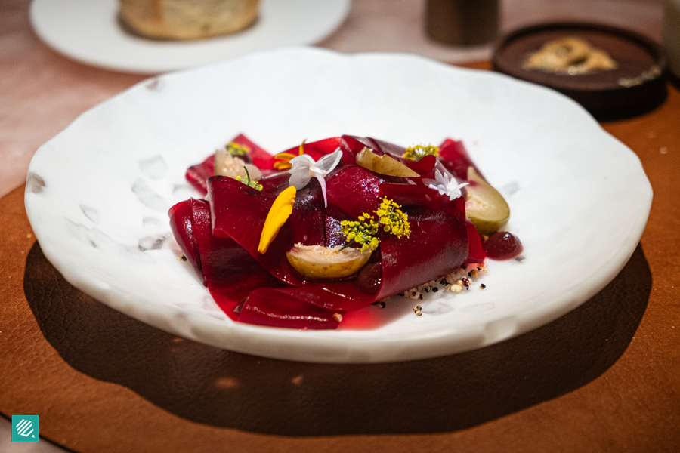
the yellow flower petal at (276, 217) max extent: 0.025m
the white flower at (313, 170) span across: 0.020m
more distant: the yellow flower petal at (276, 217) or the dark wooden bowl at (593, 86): The dark wooden bowl
